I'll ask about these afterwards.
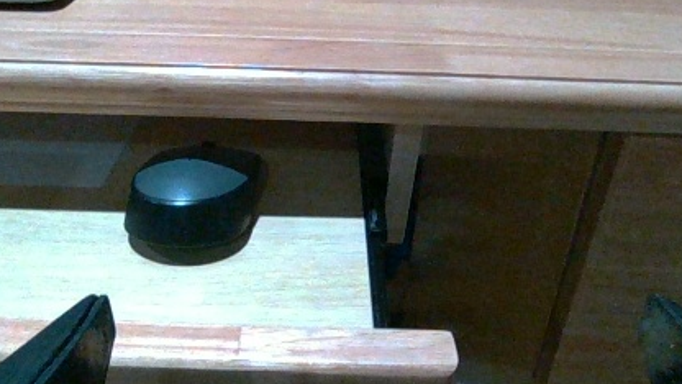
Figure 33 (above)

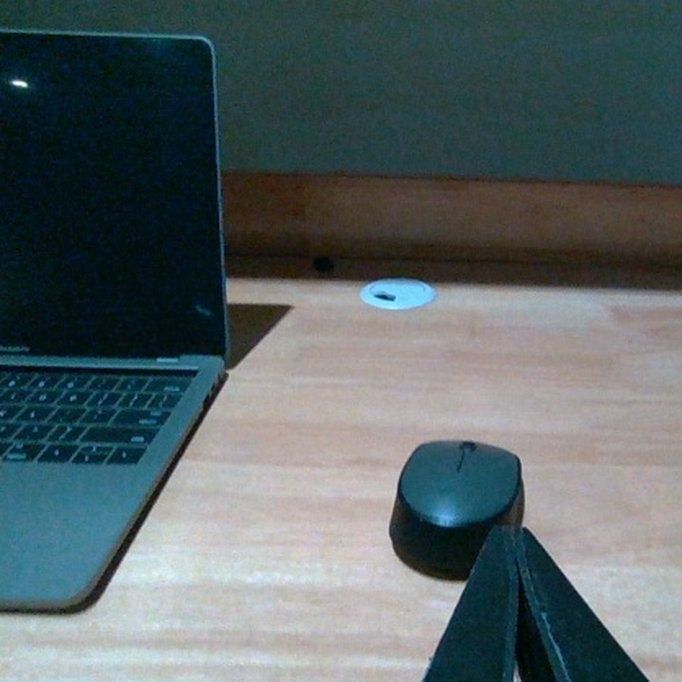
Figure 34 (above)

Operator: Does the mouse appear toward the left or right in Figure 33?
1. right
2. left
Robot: 2. left
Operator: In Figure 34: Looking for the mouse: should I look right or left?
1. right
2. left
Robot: 1. right
